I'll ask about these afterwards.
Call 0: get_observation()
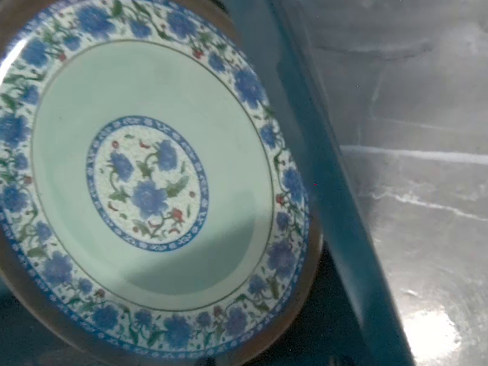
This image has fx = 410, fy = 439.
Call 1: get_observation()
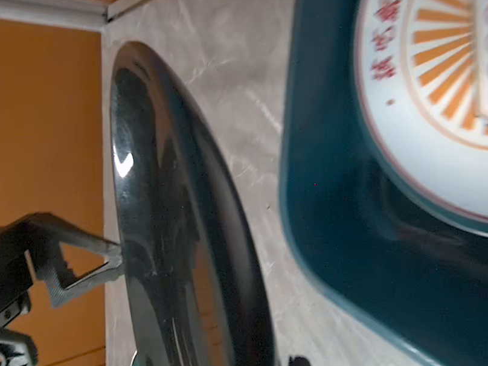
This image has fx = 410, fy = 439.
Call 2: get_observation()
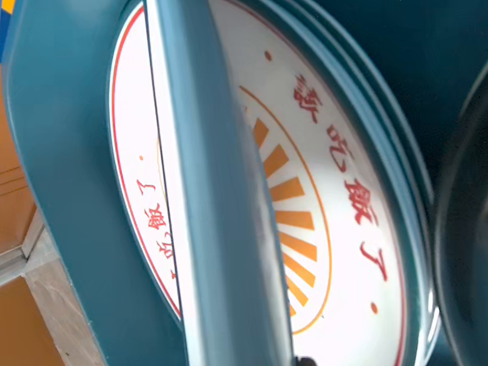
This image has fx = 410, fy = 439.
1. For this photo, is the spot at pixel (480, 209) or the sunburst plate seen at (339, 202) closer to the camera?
It's the spot at pixel (480, 209).
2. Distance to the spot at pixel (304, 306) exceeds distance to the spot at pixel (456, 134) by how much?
by 7.3 cm
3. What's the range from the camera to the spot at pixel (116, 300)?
24.3 cm, roughly.
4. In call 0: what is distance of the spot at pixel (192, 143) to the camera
Looks like 15.3 cm.
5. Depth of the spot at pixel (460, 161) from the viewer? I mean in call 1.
20.1 cm.
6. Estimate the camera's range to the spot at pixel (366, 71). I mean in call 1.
Around 24.0 cm.
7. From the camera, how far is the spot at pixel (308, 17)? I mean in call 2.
Somewhere near 11.2 cm.
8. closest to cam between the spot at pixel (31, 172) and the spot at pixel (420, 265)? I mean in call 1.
The spot at pixel (420, 265), I think.
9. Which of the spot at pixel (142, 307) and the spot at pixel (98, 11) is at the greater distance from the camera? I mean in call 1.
The spot at pixel (98, 11), it's more distant.
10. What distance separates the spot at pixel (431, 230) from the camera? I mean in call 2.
Maybe 10.3 cm.
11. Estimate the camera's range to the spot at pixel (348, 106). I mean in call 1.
Its depth is about 26.1 cm.
